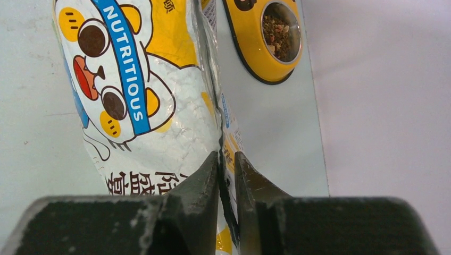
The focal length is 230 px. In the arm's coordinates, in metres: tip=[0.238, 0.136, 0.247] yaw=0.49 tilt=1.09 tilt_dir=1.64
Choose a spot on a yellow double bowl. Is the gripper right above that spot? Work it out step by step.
Yellow double bowl: at (271, 71)
Going straight down, the gripper lands at: (128, 147)
Offset right in the image ≈ 0.289 m
Offset up in the image ≈ 0.162 m
Image right, in the arm's axes = (cos(yaw), sin(yaw)) = (cos(0.49), sin(0.49)) = (0.882, 0.471)
Image up, in the arm's axes = (-sin(yaw), cos(yaw)) = (-0.471, 0.882)
Move = offset right × image right + offset up × image up = 0.289 × (0.882, 0.471) + 0.162 × (-0.471, 0.882) = (0.179, 0.279) m
New position = tip + move = (0.238, 0.136) + (0.179, 0.279) = (0.417, 0.415) m
Length of the move = √(0.179² + 0.279²) = 0.331 m
Lined up (within 0.02 m)? 0.331 ≥ 0.02, so no
